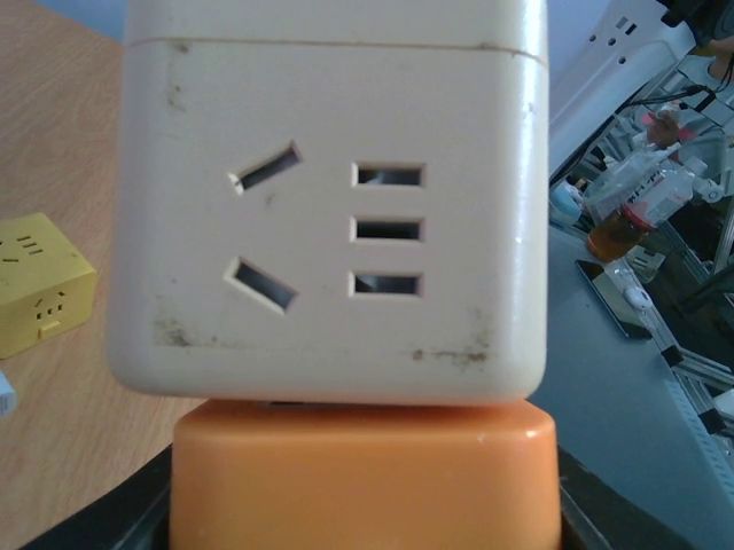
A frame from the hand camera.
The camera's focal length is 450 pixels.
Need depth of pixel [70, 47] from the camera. 21 inches.
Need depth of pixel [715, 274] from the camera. 126 inches.
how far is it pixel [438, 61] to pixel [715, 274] 159 inches.
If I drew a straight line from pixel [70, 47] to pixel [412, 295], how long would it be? 25 inches.
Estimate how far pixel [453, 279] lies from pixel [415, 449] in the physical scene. 1 inch.
